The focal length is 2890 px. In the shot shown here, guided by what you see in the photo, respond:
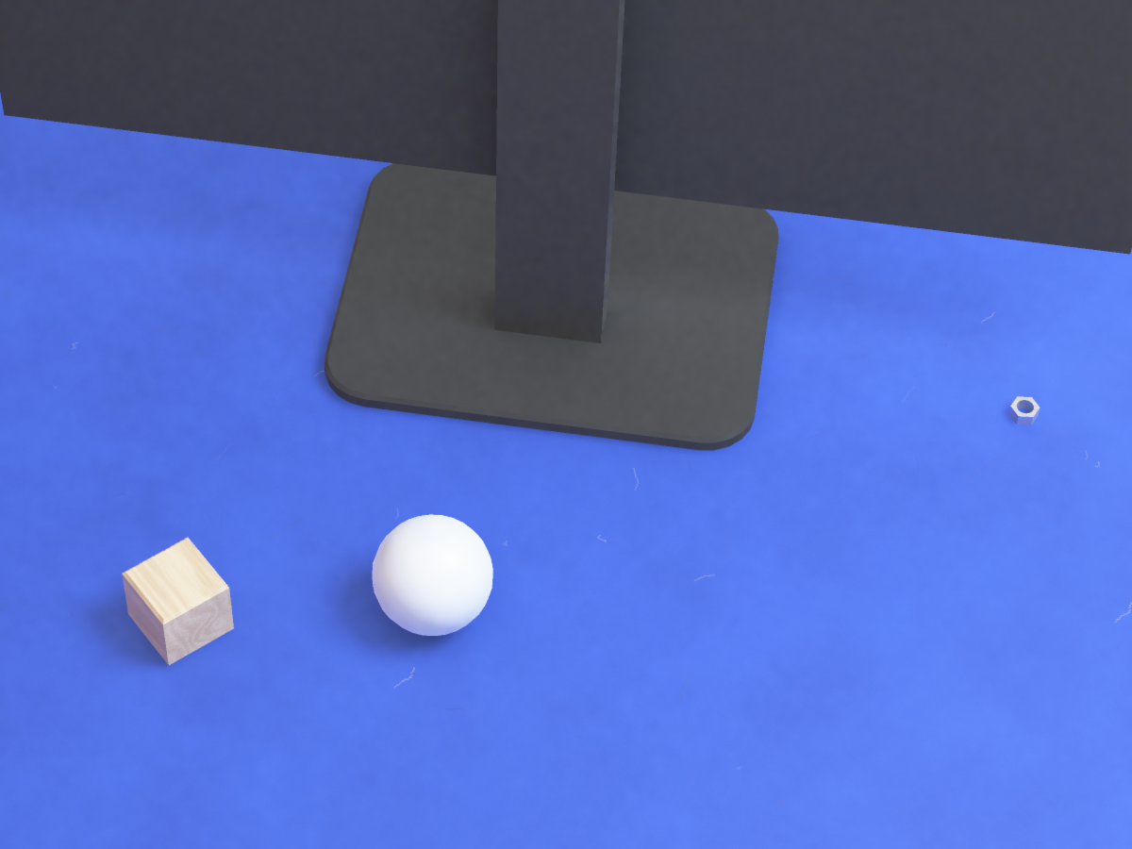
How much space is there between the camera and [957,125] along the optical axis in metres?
1.355

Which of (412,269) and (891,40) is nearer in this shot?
(891,40)

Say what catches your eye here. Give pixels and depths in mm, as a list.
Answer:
- nut (1025, 405): 1463 mm
- block (178, 601): 1333 mm

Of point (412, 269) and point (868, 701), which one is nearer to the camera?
point (868, 701)

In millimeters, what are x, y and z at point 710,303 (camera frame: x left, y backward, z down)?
(-75, -1492, -63)

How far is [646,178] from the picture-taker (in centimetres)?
141.3

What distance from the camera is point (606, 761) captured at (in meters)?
1.327

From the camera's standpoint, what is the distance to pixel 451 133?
140.8cm

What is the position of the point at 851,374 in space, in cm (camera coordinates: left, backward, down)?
(-14.6, -147.7, -2.5)

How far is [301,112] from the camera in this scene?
1412 mm

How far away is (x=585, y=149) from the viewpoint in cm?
136.6

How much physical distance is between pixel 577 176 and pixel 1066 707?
1.119ft

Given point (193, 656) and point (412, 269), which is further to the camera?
point (412, 269)

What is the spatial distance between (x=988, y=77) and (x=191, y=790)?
1.606 ft

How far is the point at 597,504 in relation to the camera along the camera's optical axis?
1.420 meters

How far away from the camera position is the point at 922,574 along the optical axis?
139.9cm

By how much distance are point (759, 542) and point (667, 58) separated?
0.241m

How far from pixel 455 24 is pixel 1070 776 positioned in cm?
45.1
